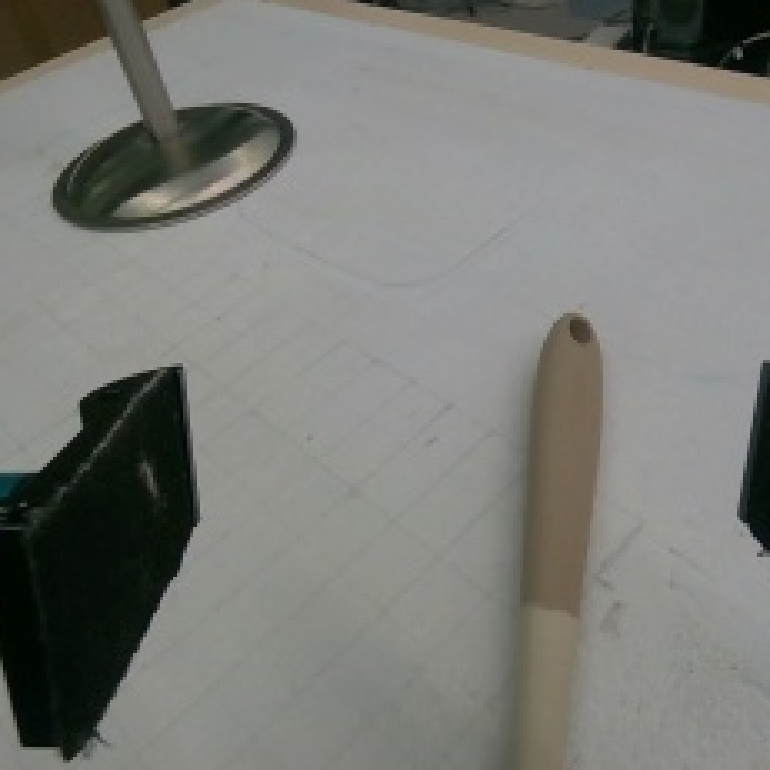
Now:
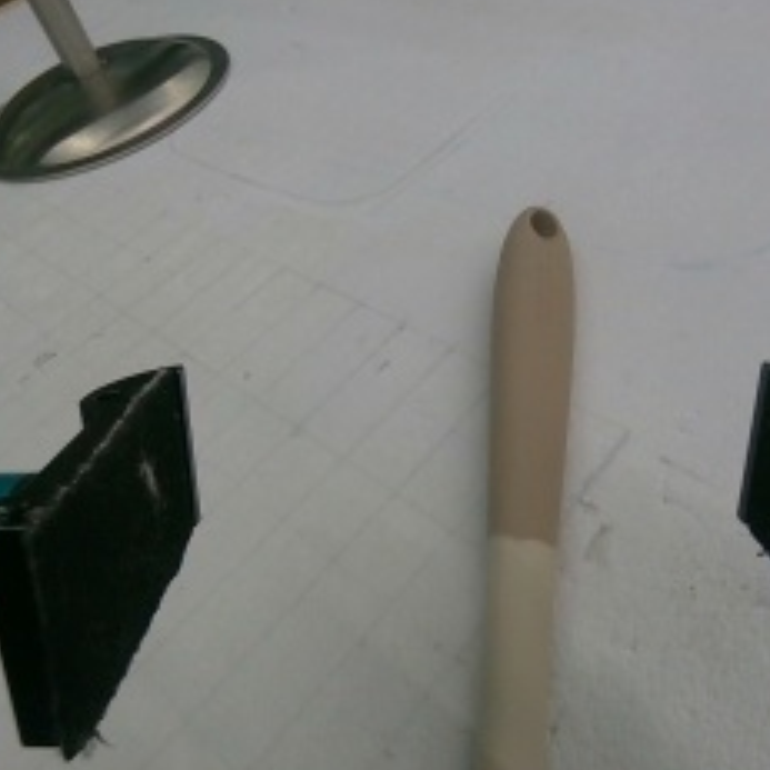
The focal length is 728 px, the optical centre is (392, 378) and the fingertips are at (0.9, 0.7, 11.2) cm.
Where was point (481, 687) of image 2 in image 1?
[508, 732]
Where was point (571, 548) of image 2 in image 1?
[589, 619]
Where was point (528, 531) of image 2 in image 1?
[555, 602]
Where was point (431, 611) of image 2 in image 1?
[468, 663]
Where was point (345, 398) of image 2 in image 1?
[396, 467]
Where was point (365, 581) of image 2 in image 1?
[411, 632]
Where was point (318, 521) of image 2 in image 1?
[370, 576]
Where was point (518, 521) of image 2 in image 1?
[547, 592]
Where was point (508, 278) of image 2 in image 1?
[547, 371]
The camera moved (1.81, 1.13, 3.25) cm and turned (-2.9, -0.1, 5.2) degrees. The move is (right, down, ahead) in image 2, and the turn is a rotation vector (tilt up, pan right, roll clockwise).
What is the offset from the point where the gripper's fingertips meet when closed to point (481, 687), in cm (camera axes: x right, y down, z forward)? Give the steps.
In image 1: (508, 732)
Lens distortion: small
With the camera's turn undone = (508, 732) rotated by (2.9, 0.1, -5.2) degrees = (536, 676)
Parallax in x = 536 - 481 = 55 px
Pixels from centre = 536 - 392 = 144 px
Depth = (focal length * move right - pixels from centre * move ahead) / parallax = (728 * 1.81 - 144 * 3.25) / 55 = (1317.68 - 468) / 55 = 849.68 / 55 = 15.4 cm
Right of the camera = (x - centre x) * depth / focal length = (481 - 392) * 15.4 / 728 = 1.9 cm
Down from the camera = (y - centre y) * depth / focal length = (687 - 378) * 15.4 / 728 = 6.5 cm
Offset = (right, down, depth) - fingertips = (1.9, 6.5, 15.4) - (0.9, 0.7, 11.2) = (1.0, 5.8, 4.2) cm
Between the fingers? no
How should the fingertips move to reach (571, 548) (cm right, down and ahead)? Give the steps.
In image 1: (589, 619)
Lens distortion: small
With the camera's turn undone = (589, 619) rotated by (2.9, 0.1, -5.2) degrees = (607, 560)
Parallax in x = 607 - 571 = 36 px
Pixels from centre = 607 - 392 = 215 px
Depth = (focal length * move right - pixels from centre * move ahead) / parallax = (728 * 1.81 - 215 * 3.25) / 36 = (1317.68 - 698.75) / 36 = 618.93 / 36 = 17.2 cm
Right of the camera = (x - centre x) * depth / focal length = (571 - 392) * 17.2 / 728 = 4.2 cm
Down from the camera = (y - centre y) * depth / focal length = (548 - 378) * 17.2 / 728 = 4.0 cm
Offset = (right, down, depth) - fingertips = (4.2, 4.0, 17.2) - (0.9, 0.7, 11.2) = (3.3, 3.3, 6.0) cm
Between the fingers? no
